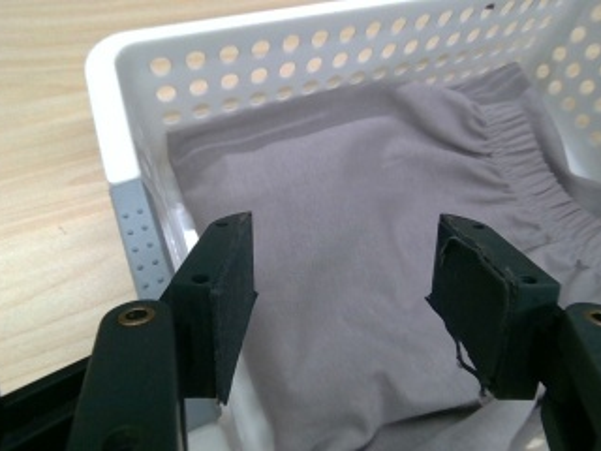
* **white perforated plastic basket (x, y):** 139,64
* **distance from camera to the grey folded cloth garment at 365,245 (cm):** 20.3
